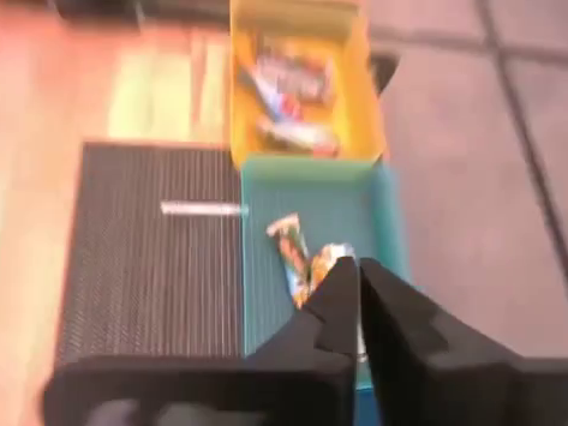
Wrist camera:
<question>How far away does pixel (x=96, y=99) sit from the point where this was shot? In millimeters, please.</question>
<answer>It's 480 mm away.</answer>
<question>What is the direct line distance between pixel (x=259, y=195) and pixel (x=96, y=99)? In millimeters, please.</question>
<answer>I get 227 mm.</answer>
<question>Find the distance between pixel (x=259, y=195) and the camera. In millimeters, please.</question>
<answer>About 478 mm.</answer>
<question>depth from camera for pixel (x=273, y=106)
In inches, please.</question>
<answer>The depth is 20 in.</answer>
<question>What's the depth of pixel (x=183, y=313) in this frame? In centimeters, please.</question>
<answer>I'd say 42 cm.</answer>
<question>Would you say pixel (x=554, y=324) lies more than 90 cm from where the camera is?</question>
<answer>yes</answer>
